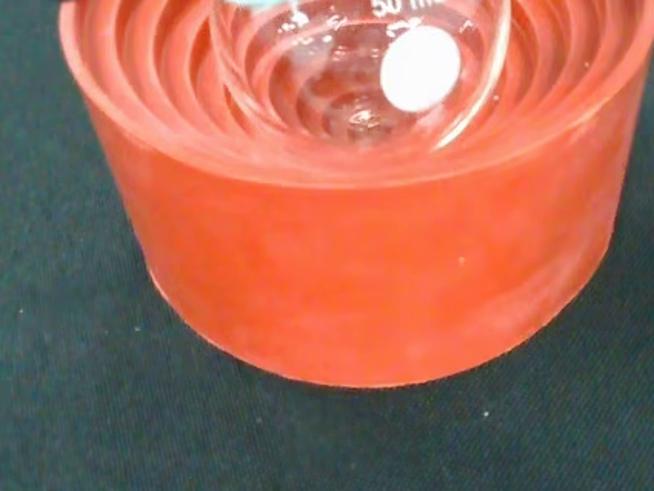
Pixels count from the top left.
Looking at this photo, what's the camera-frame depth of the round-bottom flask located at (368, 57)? 14.3 centimetres, roughly.
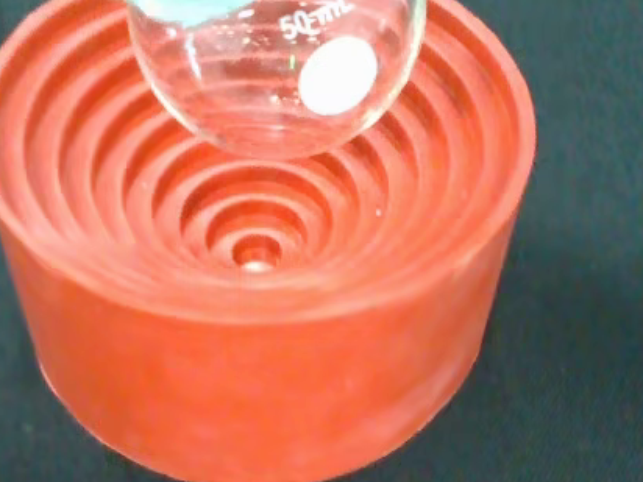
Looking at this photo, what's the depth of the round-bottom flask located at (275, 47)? 14.1 centimetres, roughly.
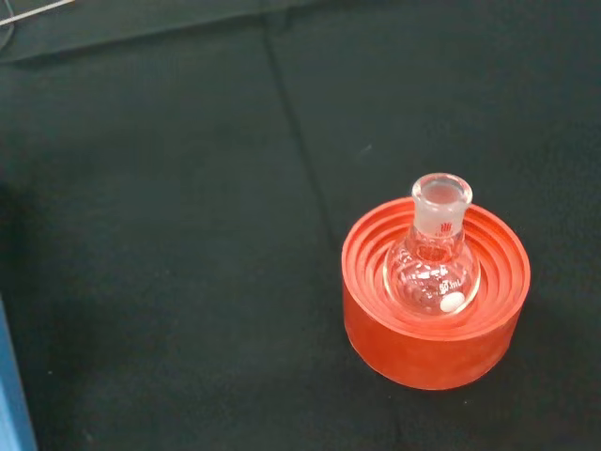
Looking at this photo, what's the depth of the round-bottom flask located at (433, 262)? 27.8 centimetres, roughly.
